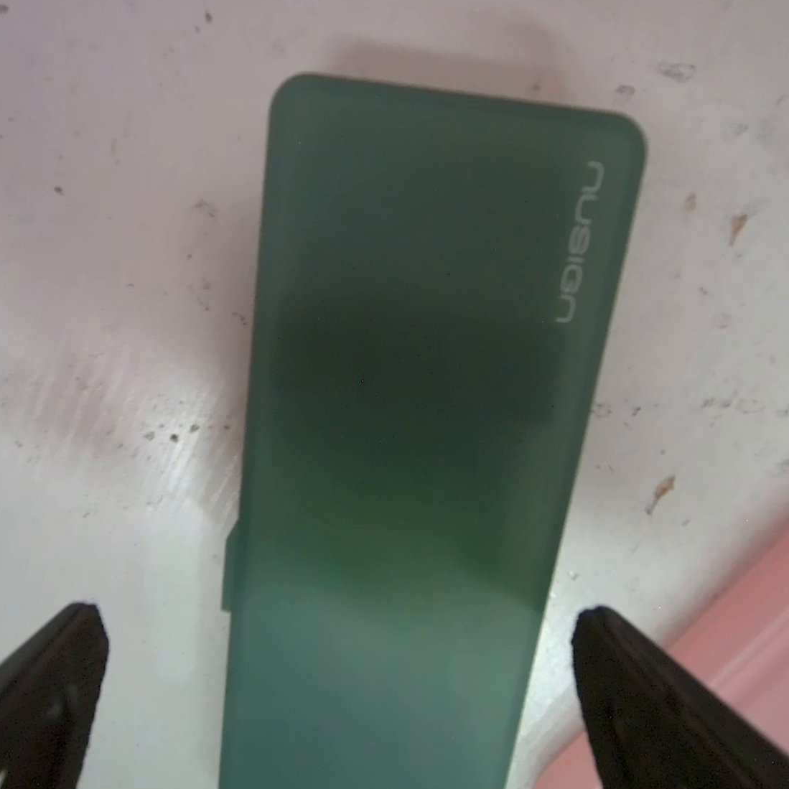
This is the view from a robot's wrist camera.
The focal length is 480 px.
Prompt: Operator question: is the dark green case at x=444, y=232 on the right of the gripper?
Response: yes

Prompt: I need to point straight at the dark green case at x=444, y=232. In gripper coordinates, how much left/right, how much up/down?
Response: right 0.7 inches, then up 2.6 inches

